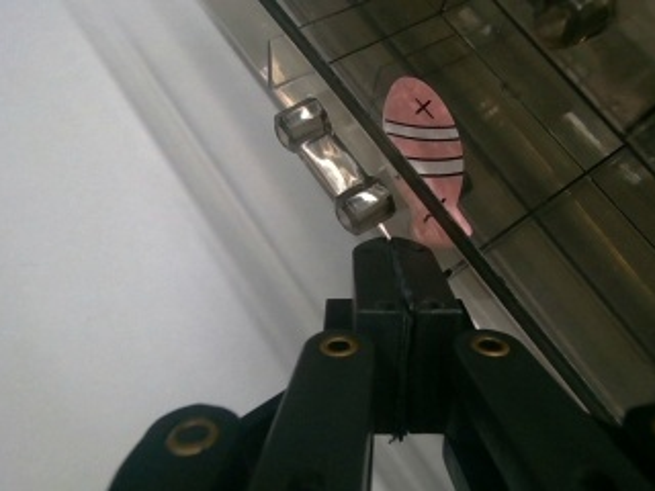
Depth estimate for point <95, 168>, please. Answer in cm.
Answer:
15.4
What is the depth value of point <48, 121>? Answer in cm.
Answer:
15.9
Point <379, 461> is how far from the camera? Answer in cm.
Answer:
12.4
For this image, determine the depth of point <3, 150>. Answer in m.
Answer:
0.153
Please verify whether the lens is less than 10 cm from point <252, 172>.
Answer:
no
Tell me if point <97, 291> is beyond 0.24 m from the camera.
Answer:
no
